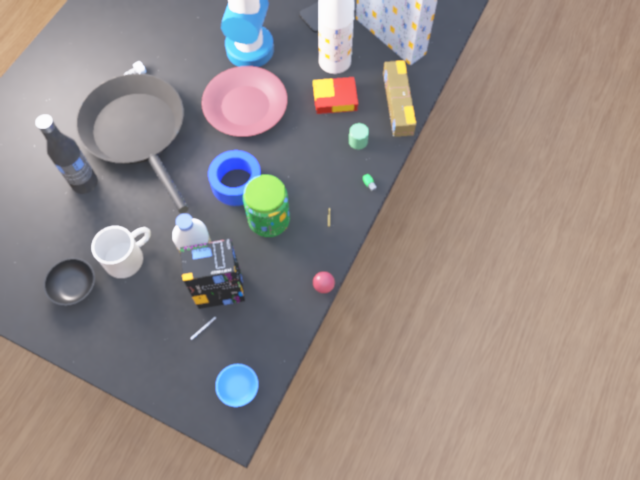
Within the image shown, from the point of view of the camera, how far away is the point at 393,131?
1496 millimetres

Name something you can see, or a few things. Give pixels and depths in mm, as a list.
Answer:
- bottle (67,157): 1319 mm
- bowl (69,281): 1356 mm

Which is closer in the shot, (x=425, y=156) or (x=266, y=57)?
(x=266, y=57)

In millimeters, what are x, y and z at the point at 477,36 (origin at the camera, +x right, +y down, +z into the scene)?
(597, -772, 2503)

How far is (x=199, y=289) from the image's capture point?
4.065ft

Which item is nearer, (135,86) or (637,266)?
(135,86)

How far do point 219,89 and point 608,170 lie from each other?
1419 mm

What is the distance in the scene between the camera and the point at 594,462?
186.5 cm

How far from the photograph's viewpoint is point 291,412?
6.321 ft

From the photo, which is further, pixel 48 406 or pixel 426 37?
pixel 48 406

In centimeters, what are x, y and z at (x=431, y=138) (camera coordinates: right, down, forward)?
(39.1, -35.6, 231.5)

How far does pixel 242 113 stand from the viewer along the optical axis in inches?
60.07

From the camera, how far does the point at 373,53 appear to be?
1.601 meters

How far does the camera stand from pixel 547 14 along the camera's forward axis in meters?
2.546

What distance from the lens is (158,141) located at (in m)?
1.495

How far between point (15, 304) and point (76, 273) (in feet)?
0.436

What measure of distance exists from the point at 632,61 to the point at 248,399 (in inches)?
79.37

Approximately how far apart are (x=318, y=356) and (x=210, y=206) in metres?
0.744
